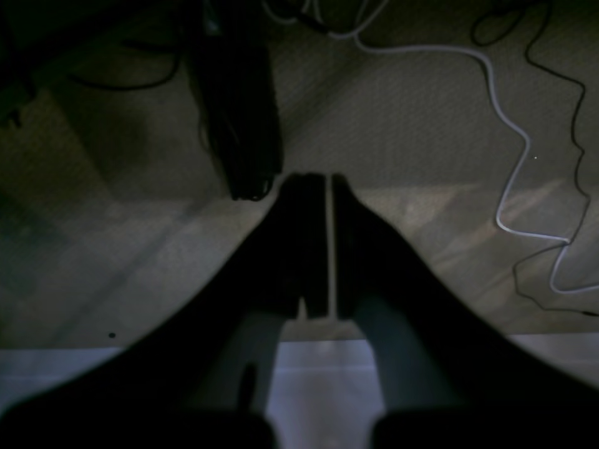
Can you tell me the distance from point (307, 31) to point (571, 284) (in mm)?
1032

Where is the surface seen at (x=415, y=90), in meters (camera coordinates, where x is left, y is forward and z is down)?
(-0.216, 0.620, -0.249)

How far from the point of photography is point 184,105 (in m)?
0.664

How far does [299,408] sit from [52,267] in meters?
0.863

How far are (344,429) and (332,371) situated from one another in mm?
182

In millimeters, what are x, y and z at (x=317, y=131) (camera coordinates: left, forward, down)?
(-37, 682, -185)

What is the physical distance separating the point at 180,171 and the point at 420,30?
1.788 feet

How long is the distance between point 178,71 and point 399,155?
451 mm

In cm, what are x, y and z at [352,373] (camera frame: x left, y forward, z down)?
(-18.9, 119.6, 52.6)

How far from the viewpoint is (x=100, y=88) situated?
25.74 inches

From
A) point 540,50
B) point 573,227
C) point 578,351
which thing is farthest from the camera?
point 578,351

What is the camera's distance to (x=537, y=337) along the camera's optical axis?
3.827 feet

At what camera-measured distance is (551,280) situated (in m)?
0.960

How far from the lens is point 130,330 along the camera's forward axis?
3.848 feet

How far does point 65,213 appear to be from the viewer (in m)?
0.854

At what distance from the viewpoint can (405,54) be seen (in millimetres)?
581

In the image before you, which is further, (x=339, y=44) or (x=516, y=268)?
(x=516, y=268)

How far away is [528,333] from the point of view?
1151 mm

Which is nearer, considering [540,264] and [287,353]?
[540,264]

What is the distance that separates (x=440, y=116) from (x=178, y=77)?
0.495 m

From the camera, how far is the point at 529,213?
80.0 centimetres

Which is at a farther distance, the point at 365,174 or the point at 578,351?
the point at 578,351

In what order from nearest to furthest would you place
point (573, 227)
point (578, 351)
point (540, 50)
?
point (540, 50), point (573, 227), point (578, 351)
